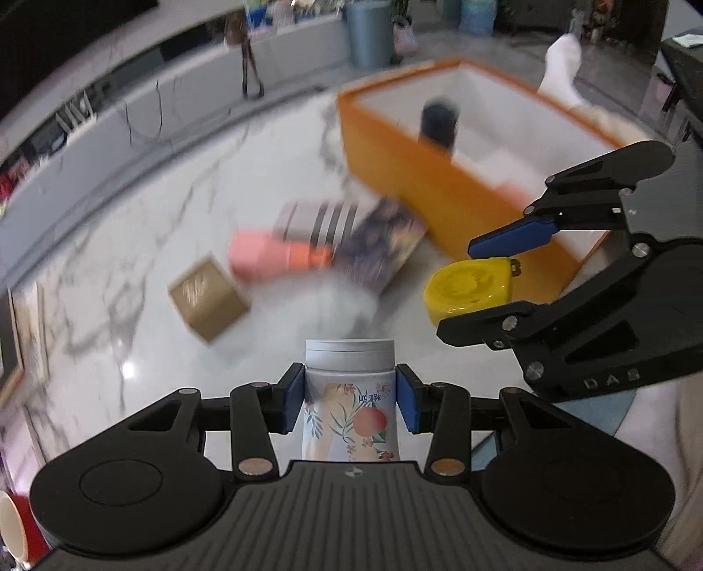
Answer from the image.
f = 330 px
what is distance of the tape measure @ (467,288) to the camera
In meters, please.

0.17 meters

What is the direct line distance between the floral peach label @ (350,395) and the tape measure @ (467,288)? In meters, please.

0.09 meters

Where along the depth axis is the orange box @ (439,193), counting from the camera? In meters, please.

0.27 meters

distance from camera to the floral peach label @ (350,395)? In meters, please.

0.13 meters

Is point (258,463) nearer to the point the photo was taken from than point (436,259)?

yes

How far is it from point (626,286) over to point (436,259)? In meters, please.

0.24 meters

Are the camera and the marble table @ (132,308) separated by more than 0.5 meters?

no

